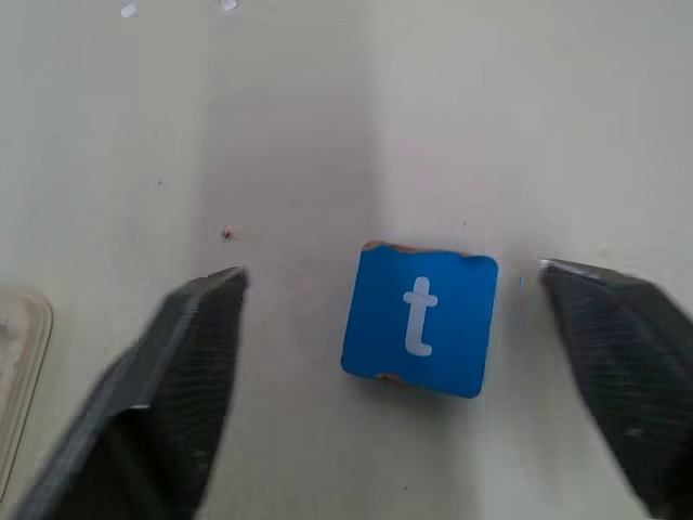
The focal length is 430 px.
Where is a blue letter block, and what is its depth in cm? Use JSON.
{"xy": [421, 321], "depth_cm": 9.2}
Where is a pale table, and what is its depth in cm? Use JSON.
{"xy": [326, 108], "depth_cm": 12.5}
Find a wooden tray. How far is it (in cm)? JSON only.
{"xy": [20, 359], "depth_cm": 11.8}
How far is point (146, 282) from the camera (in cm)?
12.1
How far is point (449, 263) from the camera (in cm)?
9.5
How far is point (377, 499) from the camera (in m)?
0.10
